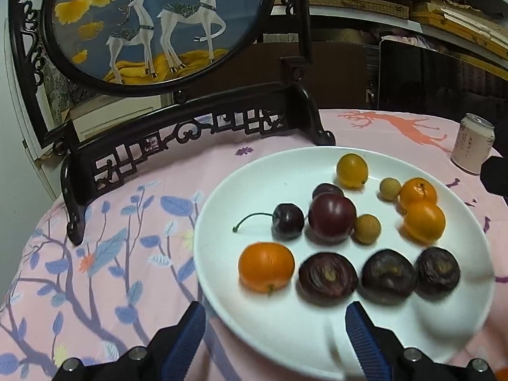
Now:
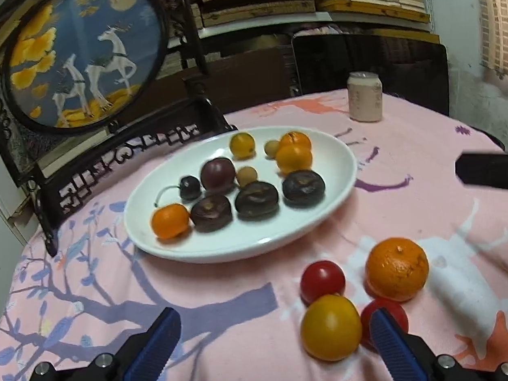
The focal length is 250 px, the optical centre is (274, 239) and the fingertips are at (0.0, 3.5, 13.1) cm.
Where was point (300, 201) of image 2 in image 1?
[432, 290]
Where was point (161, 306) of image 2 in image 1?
out of view
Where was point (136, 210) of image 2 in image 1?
[210, 229]
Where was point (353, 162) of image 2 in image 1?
[486, 247]
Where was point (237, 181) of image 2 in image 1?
[354, 231]
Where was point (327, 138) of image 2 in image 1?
[452, 197]
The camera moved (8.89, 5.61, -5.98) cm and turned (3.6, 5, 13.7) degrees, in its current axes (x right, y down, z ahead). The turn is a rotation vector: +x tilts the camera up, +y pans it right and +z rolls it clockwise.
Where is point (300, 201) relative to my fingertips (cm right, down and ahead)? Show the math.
Match in image 1: (432, 290)
Lens distortion: too large to triangulate
Depth ≈ 22.5 cm
Right of the camera = (x − centre x) × depth / focal length = (300 − 274) × 22.5 / 250 = 2.3 cm
Down from the camera = (y − centre y) × depth / focal length = (201 − 239) × 22.5 / 250 = -3.4 cm
From the fingertips = (right, down, depth) − fingertips = (2.3, -3.4, 22.5) − (0.0, 3.5, 13.1) = (2.3, -6.9, 9.4) cm
Between the fingers? no
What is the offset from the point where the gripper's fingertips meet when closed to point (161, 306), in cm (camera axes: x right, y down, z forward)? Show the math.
Match in image 1: out of view, so can't triangulate
Depth ≈ 18.2 cm
Right of the camera ≈ -9.1 cm
Down from the camera ≈ 5.4 cm
From the fingertips = (right, down, depth) − fingertips = (-9.1, 5.4, 18.2) − (0.0, 3.5, 13.1) = (-9.1, 1.9, 5.1) cm
Between the fingers? no
